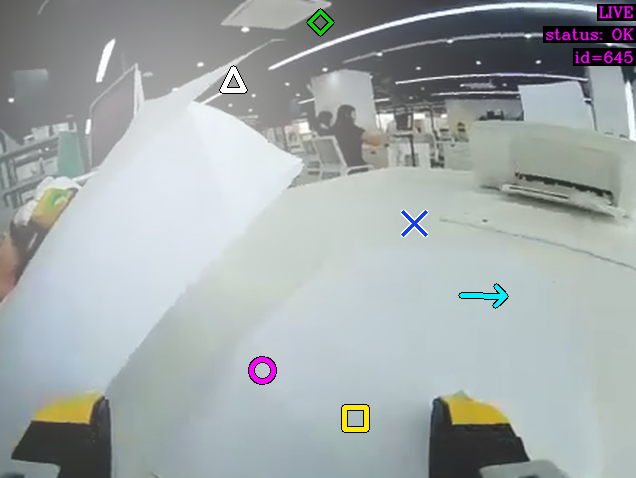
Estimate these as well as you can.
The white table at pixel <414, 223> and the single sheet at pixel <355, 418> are 0.31 meters apart.
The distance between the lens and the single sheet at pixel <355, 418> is 0.11 meters.
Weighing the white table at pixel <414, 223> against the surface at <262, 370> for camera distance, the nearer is the surface at <262, 370>.
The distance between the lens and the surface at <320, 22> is 3.67 meters.
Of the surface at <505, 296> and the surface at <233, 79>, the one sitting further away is the surface at <233, 79>.
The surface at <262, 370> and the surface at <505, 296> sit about 0.18 meters from each other.
